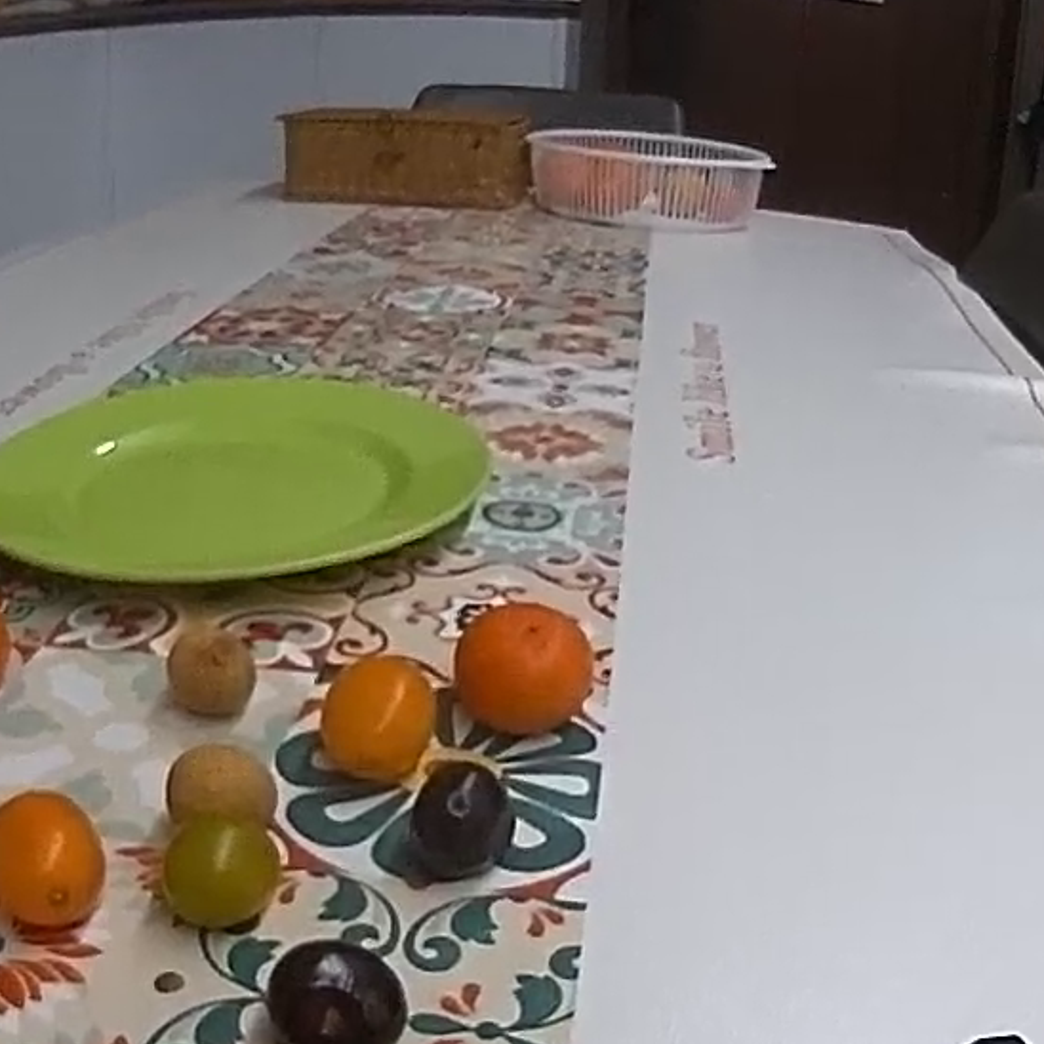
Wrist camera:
Which one is more in the foreground, the green fruit near (225, 863) or the green plate?
(a) the green fruit
(b) the green plate
Answer: a
Does a 8 centimetres opening suffice to grasp the orange fruit near (522, 665) across its width?
(a) No
(b) Yes
Answer: b
What depth would a depth sensor at the camera report for the orange fruit near (522, 665)?
(a) 8 centimetres
(b) 17 centimetres
(c) 4 centimetres
(d) 34 centimetres
Answer: d
